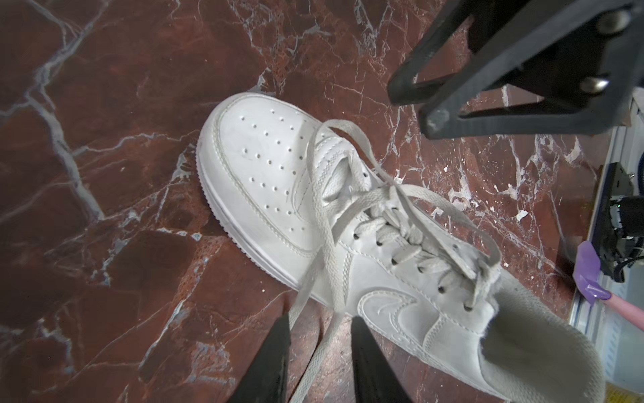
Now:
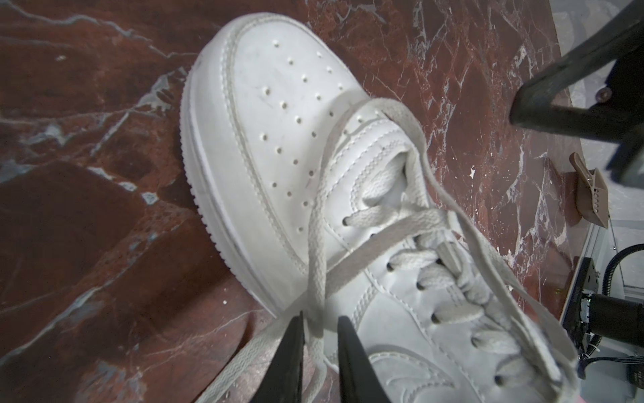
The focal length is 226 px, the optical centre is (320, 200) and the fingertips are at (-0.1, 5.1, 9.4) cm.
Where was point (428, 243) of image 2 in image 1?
[376, 213]
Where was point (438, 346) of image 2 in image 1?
[400, 279]
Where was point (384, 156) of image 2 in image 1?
[330, 166]
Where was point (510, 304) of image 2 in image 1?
[435, 238]
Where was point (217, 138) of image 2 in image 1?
[225, 188]
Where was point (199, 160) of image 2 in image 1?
[219, 204]
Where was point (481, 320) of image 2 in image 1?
[420, 254]
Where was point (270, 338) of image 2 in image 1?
[300, 305]
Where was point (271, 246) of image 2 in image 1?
[278, 245]
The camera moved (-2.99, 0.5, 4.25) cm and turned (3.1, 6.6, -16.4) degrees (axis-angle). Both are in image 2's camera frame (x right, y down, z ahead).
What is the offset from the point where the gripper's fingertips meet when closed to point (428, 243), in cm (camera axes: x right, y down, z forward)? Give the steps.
Same point in image 1: (376, 213)
Lens distortion: small
Corrected for the turn = (376, 213) rotated by (-3.1, -6.6, 16.4) degrees = (342, 236)
Shift in x = 342 - 428 = -86 px
Pixels from centre = 342 - 320 = 22 px
Depth = (focal length * move right - pixels from centre * move ahead) / shift = (226 * (-2.99) - 22 * 4.25) / (-86) = (-675.74 - 93.5) / (-86) = -769.24 / (-86) = 8.9 cm
Right of the camera = (x - centre x) * depth / focal length = (428 - 320) * 8.9 / 226 = 4.3 cm
Down from the camera = (y - centre y) * depth / focal length = (243 - 200) * 8.9 / 226 = 1.7 cm
Offset = (right, down, depth) - fingertips = (4.3, 1.7, 8.9) - (-0.1, 5.1, 9.4) = (4.4, -3.4, -0.5) cm
Between the fingers? no
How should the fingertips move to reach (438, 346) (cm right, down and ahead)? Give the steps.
Same point in image 1: (400, 279)
Lens distortion: small
Corrected for the turn = (400, 279) rotated by (-3.1, -6.6, 16.4) degrees = (347, 306)
Shift in x = 347 - 438 = -91 px
Pixels from centre = 347 - 320 = 27 px
Depth = (focal length * move right - pixels from centre * move ahead) / shift = (226 * (-2.99) - 27 * 4.25) / (-91) = (-675.74 - 114.75) / (-91) = -790.49 / (-91) = 8.7 cm
Right of the camera ≈ 4.5 cm
Down from the camera ≈ 5.2 cm
Offset = (right, down, depth) - fingertips = (4.5, 5.2, 8.7) - (-0.1, 5.1, 9.4) = (4.6, 0.1, -0.7) cm
Between the fingers? maybe
